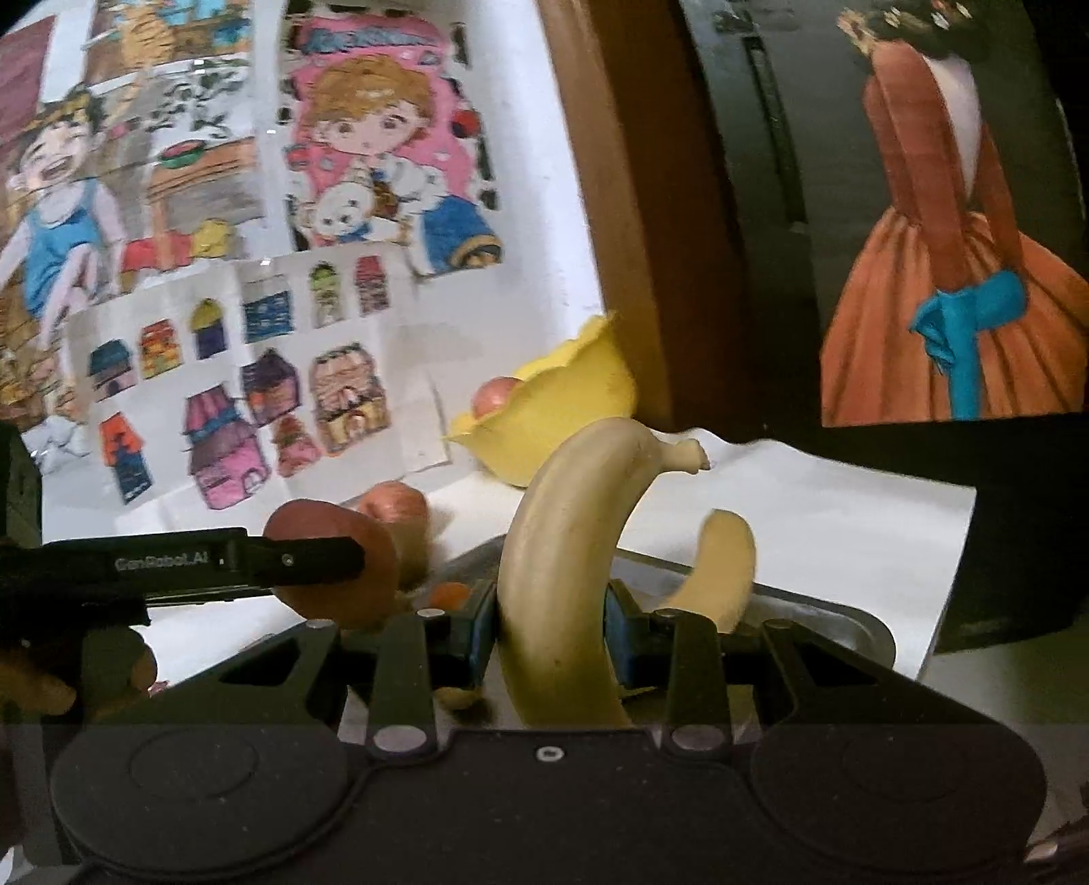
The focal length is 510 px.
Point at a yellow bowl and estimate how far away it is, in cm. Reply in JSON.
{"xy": [584, 382], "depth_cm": 43.2}
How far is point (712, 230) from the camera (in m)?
0.63
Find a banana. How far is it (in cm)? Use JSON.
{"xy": [580, 499], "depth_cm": 12.3}
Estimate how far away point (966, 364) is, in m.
0.60
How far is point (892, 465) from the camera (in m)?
0.71
